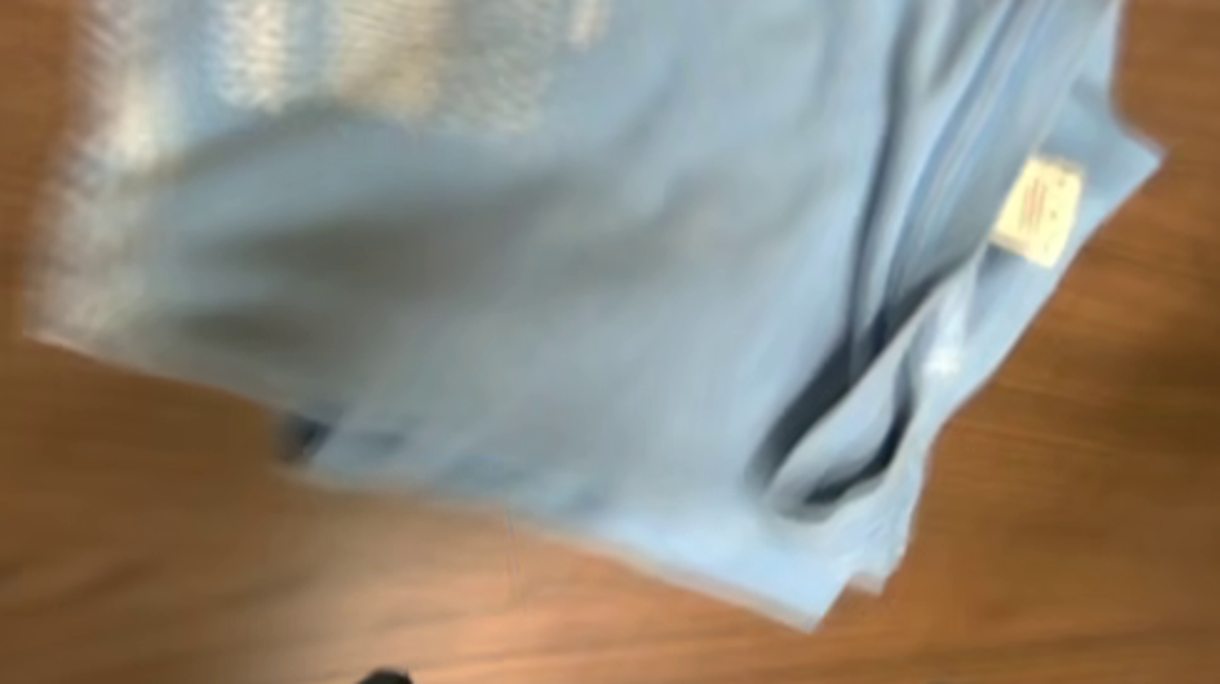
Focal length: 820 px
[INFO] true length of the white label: 1.1 inches
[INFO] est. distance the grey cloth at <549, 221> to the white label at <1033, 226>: 5.1 inches
